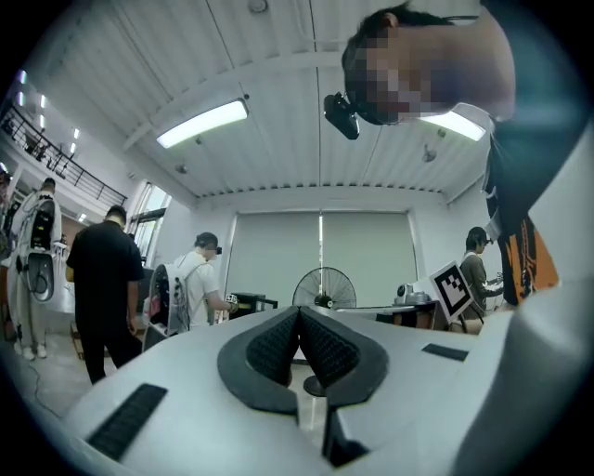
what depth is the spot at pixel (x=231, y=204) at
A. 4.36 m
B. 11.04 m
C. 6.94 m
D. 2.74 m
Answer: D
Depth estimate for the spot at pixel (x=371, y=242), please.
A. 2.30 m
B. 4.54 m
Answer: A
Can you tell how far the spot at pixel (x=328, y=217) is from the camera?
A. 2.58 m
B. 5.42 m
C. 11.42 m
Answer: A
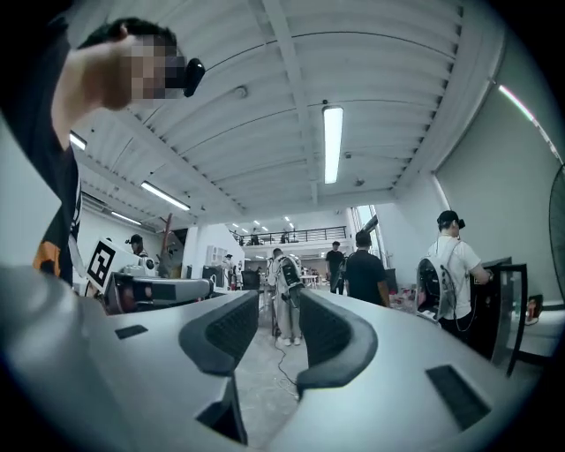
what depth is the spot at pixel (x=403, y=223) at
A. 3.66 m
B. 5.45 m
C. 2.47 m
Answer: C
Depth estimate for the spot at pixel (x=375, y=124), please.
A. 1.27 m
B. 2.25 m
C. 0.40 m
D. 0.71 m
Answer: A
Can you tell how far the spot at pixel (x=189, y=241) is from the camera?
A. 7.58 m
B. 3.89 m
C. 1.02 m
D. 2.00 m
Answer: B
